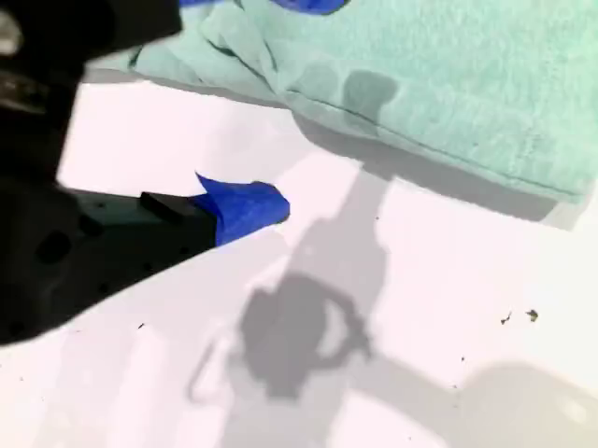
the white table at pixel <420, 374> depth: 10.3 centimetres
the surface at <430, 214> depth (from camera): 10.5 centimetres
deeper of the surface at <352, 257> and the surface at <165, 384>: The surface at <165, 384>
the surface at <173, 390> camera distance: 16.1 centimetres
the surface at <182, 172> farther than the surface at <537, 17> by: 8.2 centimetres
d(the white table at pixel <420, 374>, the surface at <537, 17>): 9.8 centimetres
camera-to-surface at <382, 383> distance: 10.9 centimetres
